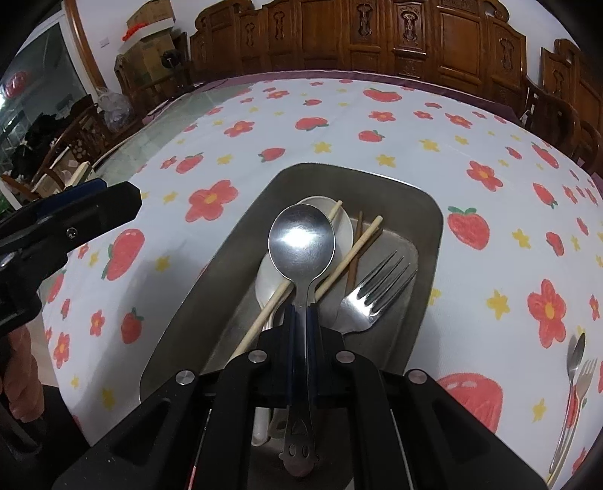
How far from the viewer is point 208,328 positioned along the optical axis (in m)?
0.145

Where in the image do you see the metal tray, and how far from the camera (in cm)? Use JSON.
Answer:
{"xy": [430, 211], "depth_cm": 13.6}

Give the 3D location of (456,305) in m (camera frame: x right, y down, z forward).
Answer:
(0.119, 0.039, 0.144)

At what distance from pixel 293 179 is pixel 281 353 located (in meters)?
0.133

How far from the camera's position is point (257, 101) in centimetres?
42.8

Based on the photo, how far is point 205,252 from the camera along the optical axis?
20.9 cm

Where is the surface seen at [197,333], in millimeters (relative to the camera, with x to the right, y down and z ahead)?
(-67, 51, 135)

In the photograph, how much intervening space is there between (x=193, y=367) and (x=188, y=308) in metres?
0.051

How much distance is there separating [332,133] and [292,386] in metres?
0.311

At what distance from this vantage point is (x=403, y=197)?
151 millimetres

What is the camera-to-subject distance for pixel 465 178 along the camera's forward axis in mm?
213

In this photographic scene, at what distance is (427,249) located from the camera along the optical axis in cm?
14.4

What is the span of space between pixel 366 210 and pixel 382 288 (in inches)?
2.55

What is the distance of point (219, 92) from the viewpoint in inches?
22.34

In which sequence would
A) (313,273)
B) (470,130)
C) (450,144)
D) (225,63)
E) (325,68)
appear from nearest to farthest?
(313,273) < (450,144) < (470,130) < (325,68) < (225,63)

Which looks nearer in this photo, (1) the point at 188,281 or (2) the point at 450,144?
(1) the point at 188,281

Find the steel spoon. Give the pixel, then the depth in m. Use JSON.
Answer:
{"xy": [302, 241], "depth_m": 0.142}

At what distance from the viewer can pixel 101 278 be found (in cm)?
22.0

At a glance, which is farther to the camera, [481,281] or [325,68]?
[325,68]
